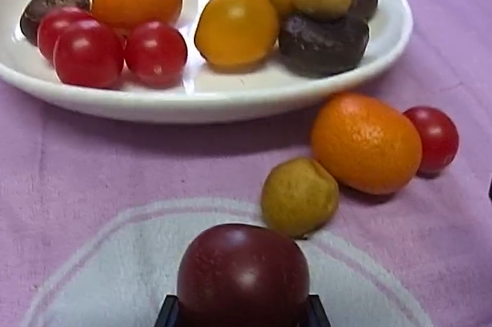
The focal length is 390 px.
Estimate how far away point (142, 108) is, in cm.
12.7
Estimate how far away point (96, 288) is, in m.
0.127
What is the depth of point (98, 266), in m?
0.132
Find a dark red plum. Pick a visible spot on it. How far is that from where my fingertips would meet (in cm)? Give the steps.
Where the fingertips would meet: pixel (239, 313), depth ≈ 13.1 cm
Dark red plum: pixel (244, 286), depth ≈ 9.9 cm
Ahead = object depth − fingertip depth = 9.9 − 13.1 = -3.2 cm
Right of the fingertips ≈ 0.1 cm
Down from the fingertips ≈ -1.6 cm
Total distance = √(ahead² + right² + down²) = √((-3.2)² + 0.1² + (-1.6)²) = 3.6 cm
